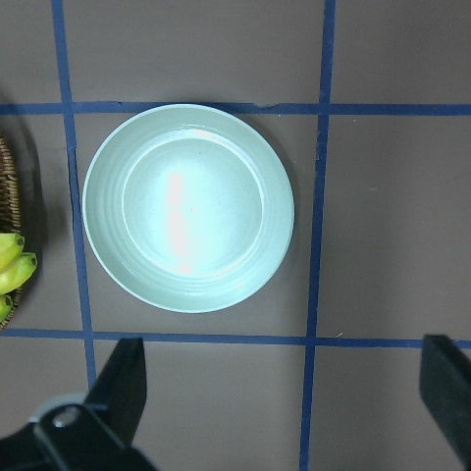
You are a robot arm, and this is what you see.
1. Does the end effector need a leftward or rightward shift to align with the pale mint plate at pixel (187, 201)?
left
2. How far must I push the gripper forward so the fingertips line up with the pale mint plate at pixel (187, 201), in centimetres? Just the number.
28.8
